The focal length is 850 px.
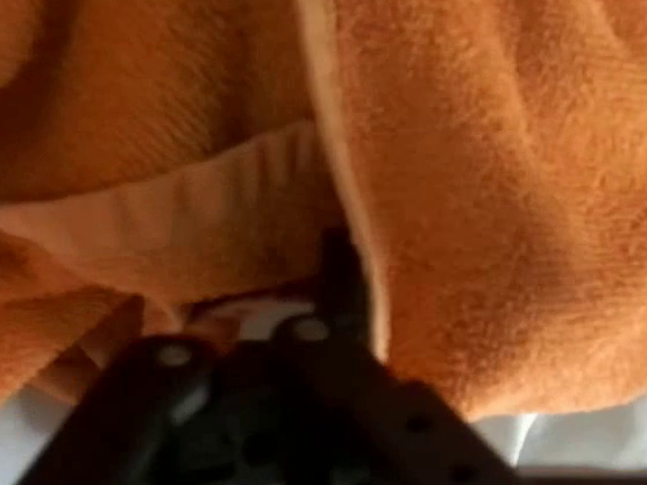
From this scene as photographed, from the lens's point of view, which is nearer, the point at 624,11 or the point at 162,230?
the point at 162,230

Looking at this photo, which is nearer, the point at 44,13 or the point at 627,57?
the point at 44,13

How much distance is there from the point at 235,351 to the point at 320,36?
53 millimetres

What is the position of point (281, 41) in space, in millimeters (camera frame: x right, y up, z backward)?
(-7, 35, -145)

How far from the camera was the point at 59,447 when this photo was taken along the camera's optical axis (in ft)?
0.326

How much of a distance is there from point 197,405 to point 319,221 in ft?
0.187

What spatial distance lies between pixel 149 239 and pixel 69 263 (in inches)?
0.63

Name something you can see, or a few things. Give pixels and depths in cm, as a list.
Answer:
- towel (539, 54): 16.3 cm

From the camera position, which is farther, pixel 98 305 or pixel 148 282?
pixel 98 305

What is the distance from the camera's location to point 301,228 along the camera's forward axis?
6.25 inches

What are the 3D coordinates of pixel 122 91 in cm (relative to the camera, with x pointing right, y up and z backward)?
(-3.4, 2.6, -14.6)

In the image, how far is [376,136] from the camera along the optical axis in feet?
0.483

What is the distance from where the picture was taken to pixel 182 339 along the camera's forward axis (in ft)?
0.387

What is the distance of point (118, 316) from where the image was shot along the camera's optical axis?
0.188m

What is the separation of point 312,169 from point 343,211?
11 mm

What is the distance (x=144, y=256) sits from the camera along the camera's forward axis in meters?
0.152

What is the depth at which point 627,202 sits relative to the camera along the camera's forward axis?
0.175 meters

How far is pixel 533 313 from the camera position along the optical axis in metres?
0.155
